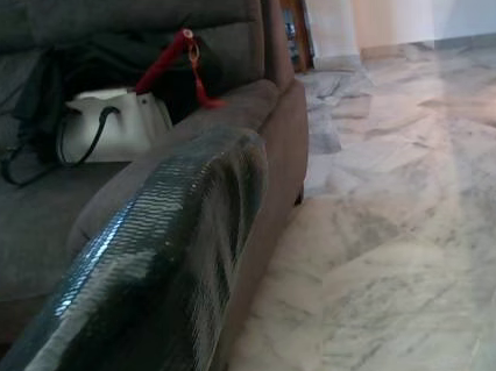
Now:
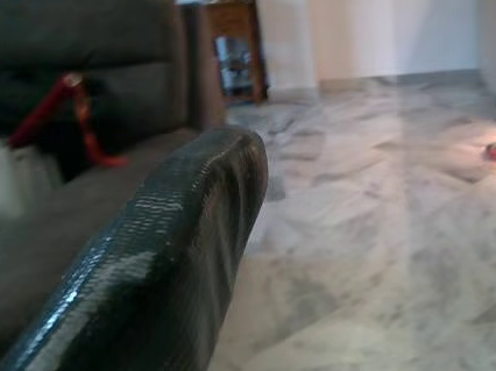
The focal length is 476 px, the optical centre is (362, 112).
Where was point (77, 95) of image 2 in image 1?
[191, 47]
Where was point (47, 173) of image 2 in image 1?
[162, 115]
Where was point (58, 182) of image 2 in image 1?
[170, 123]
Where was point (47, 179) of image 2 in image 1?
[161, 121]
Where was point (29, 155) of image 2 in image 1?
[149, 99]
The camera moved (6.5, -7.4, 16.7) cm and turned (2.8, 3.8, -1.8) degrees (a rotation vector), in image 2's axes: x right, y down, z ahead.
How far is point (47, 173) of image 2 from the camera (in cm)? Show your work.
Match in image 1: (162, 115)
Lens distortion: small
Without the rotation = (162, 115) rotated by (-2.8, -3.8, 1.8) degrees = (123, 132)
Shift in x = 123 − 47 = 76 px
Pixels from centre = 123 − 362 = -239 px
Depth = (focal length × move right − pixels from centre × move ahead) ÷ shift = (476 × 6.5 − (-239) × 16.7) ÷ 76 = (3094 − (-3991.3)) ÷ 76 = 7085.3 ÷ 76 = 93.2 cm
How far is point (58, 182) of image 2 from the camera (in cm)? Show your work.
Match in image 1: (170, 123)
Lens distortion: small
Without the rotation = (170, 123) rotated by (-2.8, -3.8, 1.8) degrees = (131, 140)
Shift in x = 131 − 58 = 73 px
Pixels from centre = 131 − 362 = -231 px
Depth = (focal length × move right − pixels from centre × move ahead) ÷ shift = (476 × 6.5 − (-231) × 16.7) ÷ 73 = (3094 − (-3857.7)) ÷ 73 = 6951.7 ÷ 73 = 95.2 cm
